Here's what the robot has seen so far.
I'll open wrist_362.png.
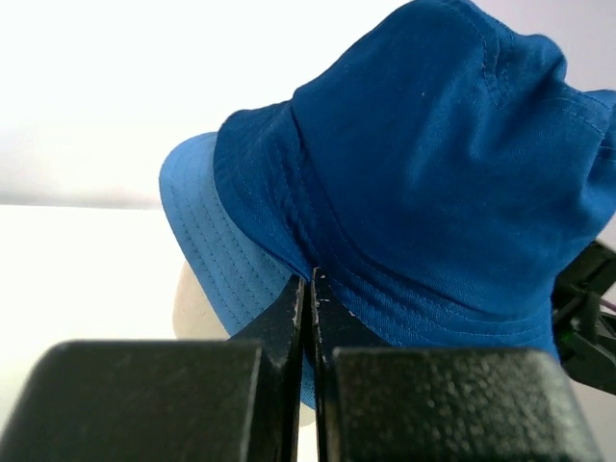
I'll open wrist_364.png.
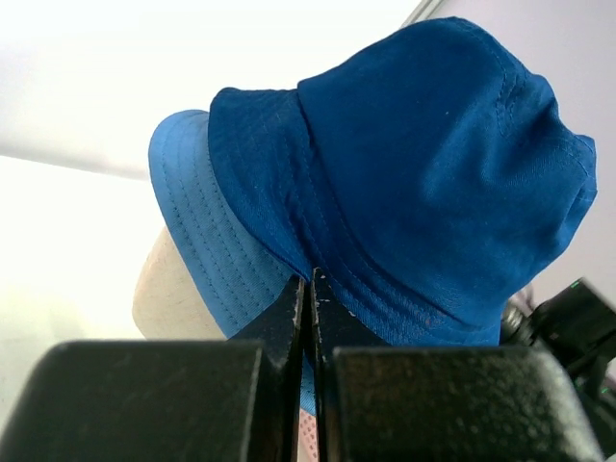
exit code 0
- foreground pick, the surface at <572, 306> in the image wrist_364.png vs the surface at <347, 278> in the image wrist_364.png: surface at <347, 278> in the image wrist_364.png
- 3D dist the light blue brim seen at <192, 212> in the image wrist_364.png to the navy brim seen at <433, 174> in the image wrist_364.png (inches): 3.9
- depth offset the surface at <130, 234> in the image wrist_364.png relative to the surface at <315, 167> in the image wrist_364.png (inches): 17.9
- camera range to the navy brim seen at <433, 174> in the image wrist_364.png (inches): 5.9
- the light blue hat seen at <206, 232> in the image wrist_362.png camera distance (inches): 6.0
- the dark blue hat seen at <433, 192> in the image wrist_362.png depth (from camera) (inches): 5.9
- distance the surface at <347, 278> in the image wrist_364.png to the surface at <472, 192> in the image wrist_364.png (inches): 2.5
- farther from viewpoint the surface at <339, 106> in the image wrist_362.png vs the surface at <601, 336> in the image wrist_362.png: surface at <601, 336> in the image wrist_362.png
